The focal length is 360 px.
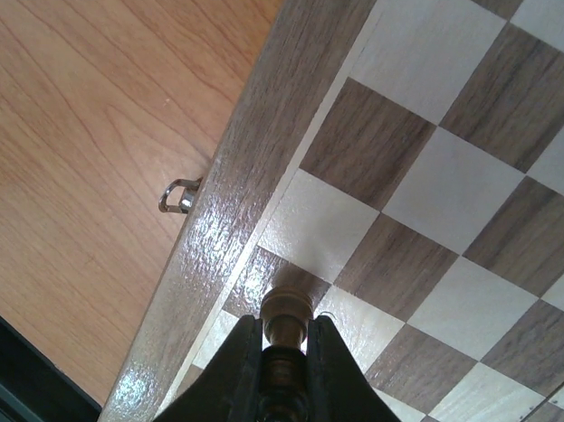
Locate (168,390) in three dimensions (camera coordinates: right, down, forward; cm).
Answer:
(-4.8, 7.6, 15.0)

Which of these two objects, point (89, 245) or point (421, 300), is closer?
point (421, 300)

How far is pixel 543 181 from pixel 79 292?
0.19 m

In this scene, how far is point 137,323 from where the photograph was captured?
6.70 inches

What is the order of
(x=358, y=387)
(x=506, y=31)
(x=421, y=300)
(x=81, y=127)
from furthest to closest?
1. (x=81, y=127)
2. (x=421, y=300)
3. (x=506, y=31)
4. (x=358, y=387)

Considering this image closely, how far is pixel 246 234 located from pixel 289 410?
59 millimetres

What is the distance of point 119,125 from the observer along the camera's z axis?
0.461ft

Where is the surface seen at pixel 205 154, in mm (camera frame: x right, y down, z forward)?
(-30, -22, 140)

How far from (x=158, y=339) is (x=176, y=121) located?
3.41 inches

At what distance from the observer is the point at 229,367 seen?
6.5 centimetres

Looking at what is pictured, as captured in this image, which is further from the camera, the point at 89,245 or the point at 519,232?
the point at 89,245

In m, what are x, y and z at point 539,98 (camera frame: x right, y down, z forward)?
(0.071, -0.031, 0.096)

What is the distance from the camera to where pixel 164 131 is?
139 mm

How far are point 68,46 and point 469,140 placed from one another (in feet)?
0.48

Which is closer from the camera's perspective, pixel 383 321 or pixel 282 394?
pixel 282 394

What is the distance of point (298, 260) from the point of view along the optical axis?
0.12m

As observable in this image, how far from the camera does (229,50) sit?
12.6 cm

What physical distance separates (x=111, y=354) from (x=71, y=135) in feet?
0.36

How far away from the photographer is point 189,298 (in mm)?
133

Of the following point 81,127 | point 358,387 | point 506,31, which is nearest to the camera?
point 358,387

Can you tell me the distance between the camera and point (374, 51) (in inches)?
3.87

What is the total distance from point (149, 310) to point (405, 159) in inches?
4.26

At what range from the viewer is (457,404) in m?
0.13
